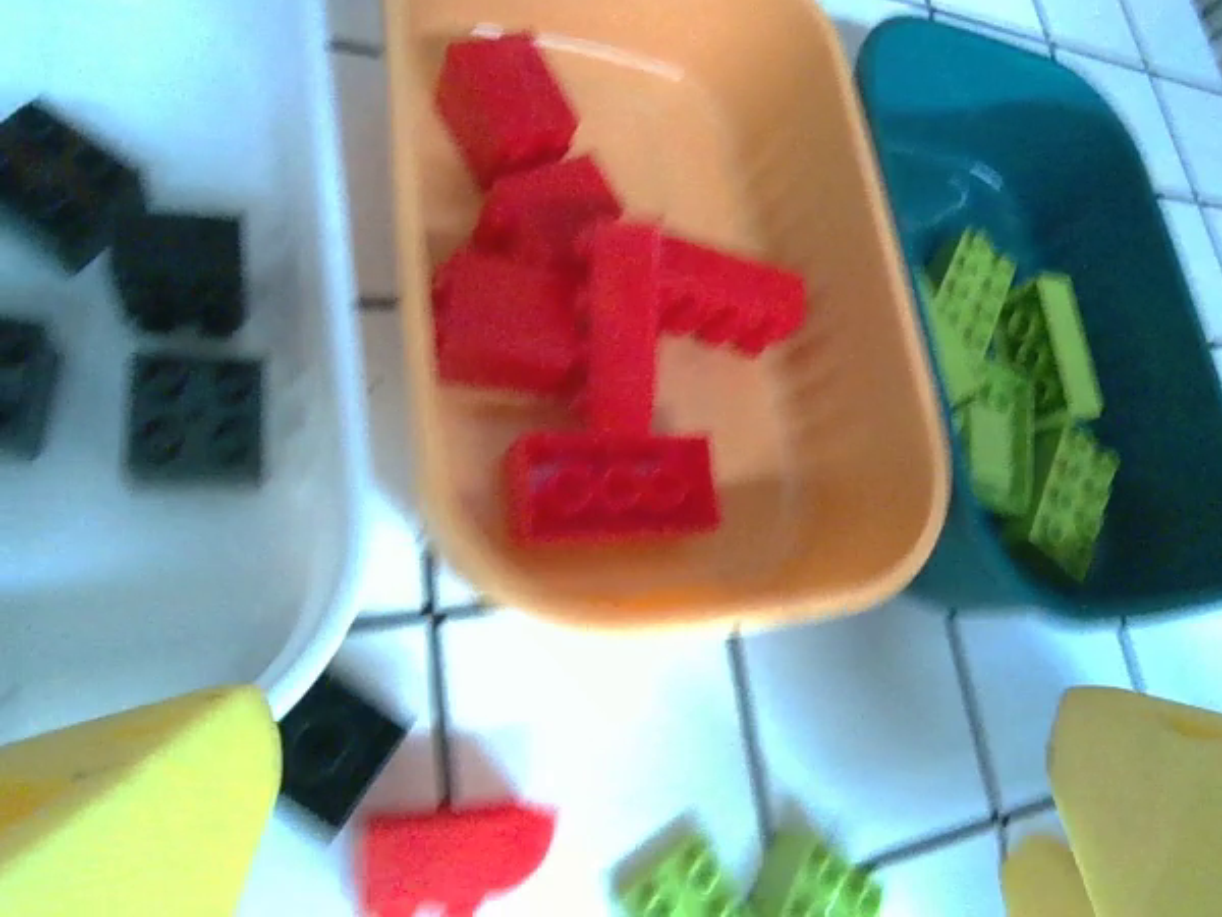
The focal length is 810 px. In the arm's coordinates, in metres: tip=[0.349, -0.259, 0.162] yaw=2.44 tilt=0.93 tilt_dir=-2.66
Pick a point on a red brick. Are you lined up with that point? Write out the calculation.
Red brick: at (453, 850)
Going straight down, the gripper lands at: (406, 736)
Error right in the image ≈ 0.008 m
Error up in the image ≈ -0.026 m
Image right, in the arm's axes = (cos(yaw), sin(yaw)) = (cos(2.44), sin(2.44)) = (-0.764, 0.645)
Image up, in the arm's axes = (-sin(yaw), cos(yaw)) = (-0.645, -0.764)
Move = error right × image right + error up × image up = 0.008 × (-0.764, 0.645) + (-0.026) × (-0.645, -0.764) = (0.011, 0.025) m
Goal = tip + move = (0.349, -0.259) + (0.011, 0.025) = (0.360, -0.234) m
Distance to move = √(0.011² + 0.025²) = 0.027 m
Lined up (within 0.02 m)? 0.027 ≥ 0.02, so no
